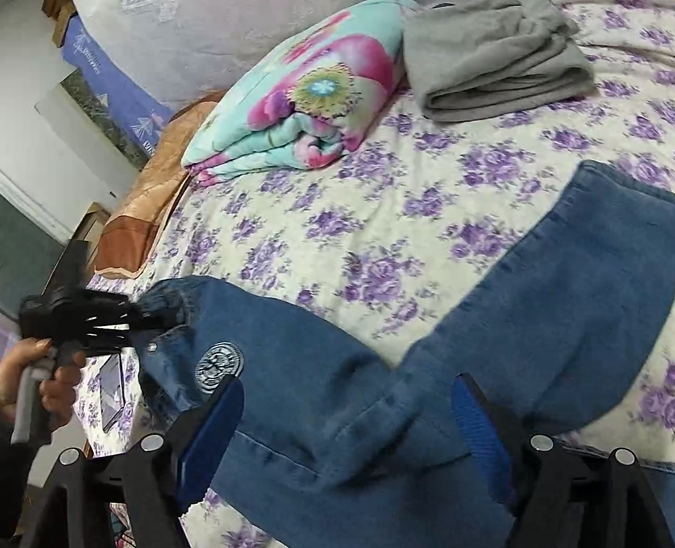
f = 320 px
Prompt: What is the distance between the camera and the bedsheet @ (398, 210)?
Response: approximately 31.4 centimetres

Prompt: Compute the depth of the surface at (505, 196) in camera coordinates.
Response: approximately 25.9 centimetres

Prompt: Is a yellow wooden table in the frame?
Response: no

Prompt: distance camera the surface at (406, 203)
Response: approximately 31.4 centimetres

